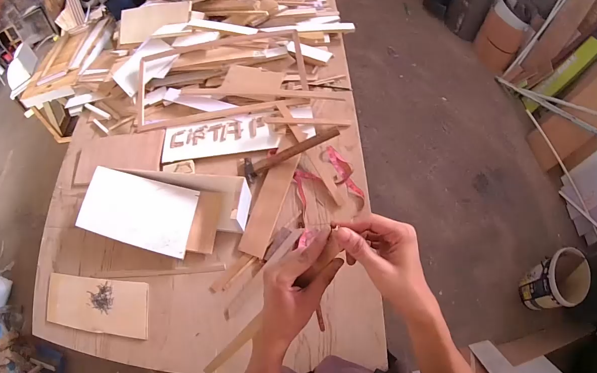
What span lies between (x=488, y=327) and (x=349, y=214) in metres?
1.11

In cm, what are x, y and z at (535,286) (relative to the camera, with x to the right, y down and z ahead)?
(122.6, 53.5, 120.1)

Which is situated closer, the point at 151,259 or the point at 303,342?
the point at 303,342

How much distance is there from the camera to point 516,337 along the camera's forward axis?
3.676ft

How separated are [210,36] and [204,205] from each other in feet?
2.31

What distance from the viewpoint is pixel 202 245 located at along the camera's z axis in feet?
2.76

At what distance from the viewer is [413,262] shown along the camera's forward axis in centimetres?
31.8

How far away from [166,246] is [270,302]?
22.32 inches

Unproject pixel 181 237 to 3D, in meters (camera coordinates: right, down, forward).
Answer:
(-0.331, 0.145, 0.822)

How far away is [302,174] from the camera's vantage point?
940 mm

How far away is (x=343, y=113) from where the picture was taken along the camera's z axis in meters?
1.05

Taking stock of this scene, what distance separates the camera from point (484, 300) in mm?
1341

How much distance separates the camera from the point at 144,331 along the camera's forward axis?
28.81 inches

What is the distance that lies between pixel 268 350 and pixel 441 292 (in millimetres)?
1385

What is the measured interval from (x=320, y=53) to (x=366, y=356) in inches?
40.99

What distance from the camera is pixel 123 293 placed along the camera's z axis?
2.534 feet

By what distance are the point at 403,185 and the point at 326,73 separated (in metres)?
1.01

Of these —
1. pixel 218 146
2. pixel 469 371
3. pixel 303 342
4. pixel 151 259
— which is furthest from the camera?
pixel 218 146

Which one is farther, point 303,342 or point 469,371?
point 303,342

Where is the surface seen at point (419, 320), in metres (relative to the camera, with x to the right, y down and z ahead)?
(0.135, 0.154, 0.307)

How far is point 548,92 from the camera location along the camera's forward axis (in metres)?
1.68

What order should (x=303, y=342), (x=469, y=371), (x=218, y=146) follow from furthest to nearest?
(x=218, y=146), (x=303, y=342), (x=469, y=371)

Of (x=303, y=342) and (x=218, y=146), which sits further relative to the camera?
(x=218, y=146)
